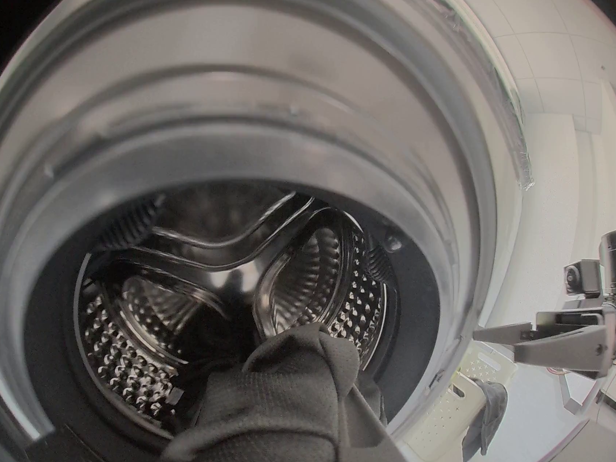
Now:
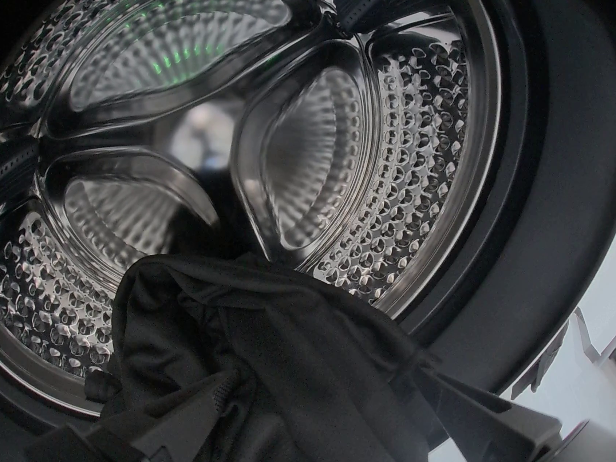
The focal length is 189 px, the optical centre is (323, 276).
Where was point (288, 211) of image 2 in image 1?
[282, 321]
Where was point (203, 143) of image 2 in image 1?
[235, 285]
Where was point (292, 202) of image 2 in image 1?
[286, 316]
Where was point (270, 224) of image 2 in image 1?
[270, 330]
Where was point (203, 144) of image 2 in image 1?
[235, 285]
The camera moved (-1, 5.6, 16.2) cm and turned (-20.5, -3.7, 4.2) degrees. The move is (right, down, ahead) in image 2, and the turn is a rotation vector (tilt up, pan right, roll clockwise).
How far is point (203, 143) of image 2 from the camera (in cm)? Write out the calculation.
Same point in image 1: (235, 285)
Lens distortion: too large to triangulate
Depth ≈ 15.8 cm
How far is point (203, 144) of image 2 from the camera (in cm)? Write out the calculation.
Same point in image 1: (235, 285)
Lens distortion: too large to triangulate
Depth ≈ 15.9 cm
